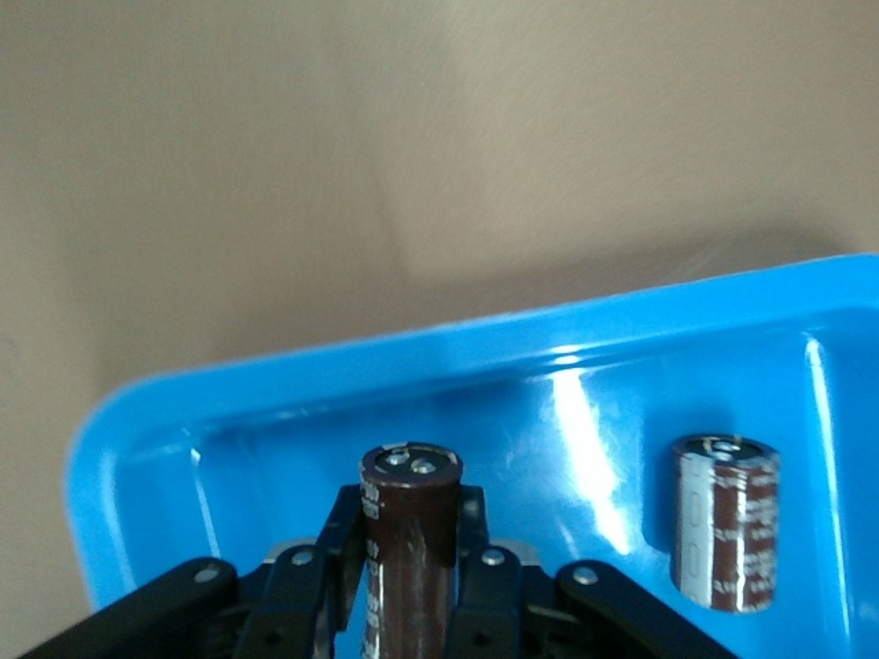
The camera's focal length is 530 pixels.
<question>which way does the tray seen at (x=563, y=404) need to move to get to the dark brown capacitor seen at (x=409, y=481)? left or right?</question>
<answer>left</answer>
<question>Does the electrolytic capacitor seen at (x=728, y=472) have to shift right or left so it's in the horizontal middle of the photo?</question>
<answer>left</answer>
